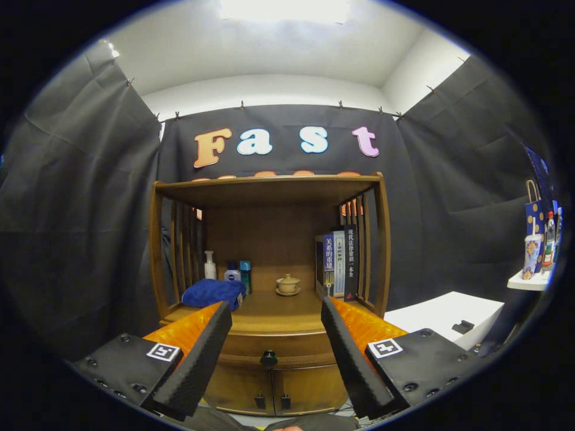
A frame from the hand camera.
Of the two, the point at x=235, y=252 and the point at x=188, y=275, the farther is the point at x=235, y=252.
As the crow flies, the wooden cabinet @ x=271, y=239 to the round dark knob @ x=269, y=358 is 0.507 metres.
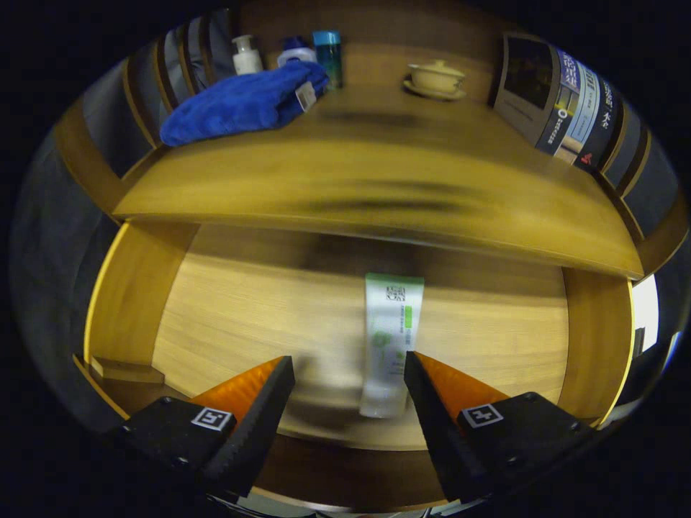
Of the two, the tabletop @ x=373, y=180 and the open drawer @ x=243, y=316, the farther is the open drawer.
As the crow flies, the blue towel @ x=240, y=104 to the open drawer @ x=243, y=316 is 0.243 metres.
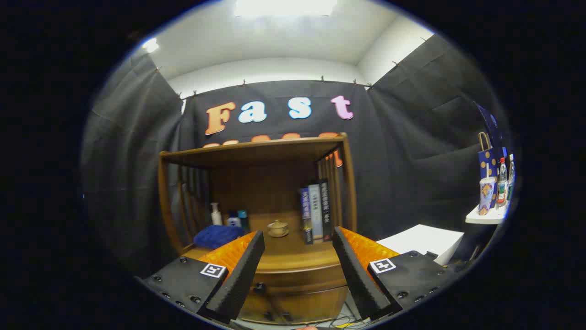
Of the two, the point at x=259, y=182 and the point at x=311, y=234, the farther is the point at x=259, y=182.
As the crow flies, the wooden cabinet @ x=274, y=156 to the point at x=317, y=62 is 2.174 metres.
